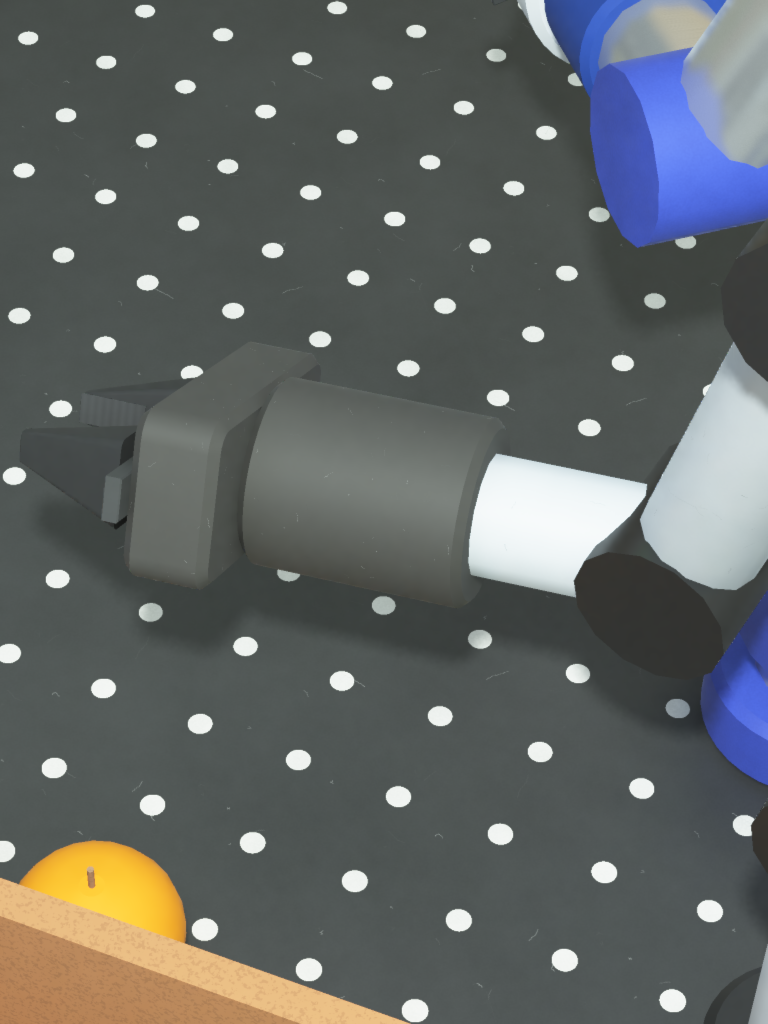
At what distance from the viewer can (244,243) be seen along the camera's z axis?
4.245ft

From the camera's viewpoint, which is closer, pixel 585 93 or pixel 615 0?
pixel 615 0

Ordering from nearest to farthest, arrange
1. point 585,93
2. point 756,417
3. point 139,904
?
point 756,417, point 139,904, point 585,93

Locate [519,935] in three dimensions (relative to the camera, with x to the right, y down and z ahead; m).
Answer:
(0.051, 0.158, 1.058)

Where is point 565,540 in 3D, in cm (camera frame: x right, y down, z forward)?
(5.9, 0.9, 92.5)

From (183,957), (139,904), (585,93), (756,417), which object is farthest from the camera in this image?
(585,93)

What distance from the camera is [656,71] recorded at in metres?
0.961

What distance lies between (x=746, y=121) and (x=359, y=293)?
362 mm

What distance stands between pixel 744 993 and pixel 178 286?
442 mm

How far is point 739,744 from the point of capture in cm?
109.6

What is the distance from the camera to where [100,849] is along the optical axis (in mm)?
1011

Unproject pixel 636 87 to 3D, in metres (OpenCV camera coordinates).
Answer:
(0.085, -0.143, 0.955)

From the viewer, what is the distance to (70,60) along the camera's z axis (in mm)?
1373

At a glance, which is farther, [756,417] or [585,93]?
[585,93]

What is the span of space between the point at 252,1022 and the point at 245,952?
5.71 inches

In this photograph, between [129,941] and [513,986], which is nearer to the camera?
[129,941]

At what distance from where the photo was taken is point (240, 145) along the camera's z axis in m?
1.337

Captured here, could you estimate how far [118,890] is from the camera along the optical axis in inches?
39.23

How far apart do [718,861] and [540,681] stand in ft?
0.350

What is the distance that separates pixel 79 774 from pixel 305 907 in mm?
106

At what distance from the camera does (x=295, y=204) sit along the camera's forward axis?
1312 millimetres

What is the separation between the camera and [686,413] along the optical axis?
48.54 inches

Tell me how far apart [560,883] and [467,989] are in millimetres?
59
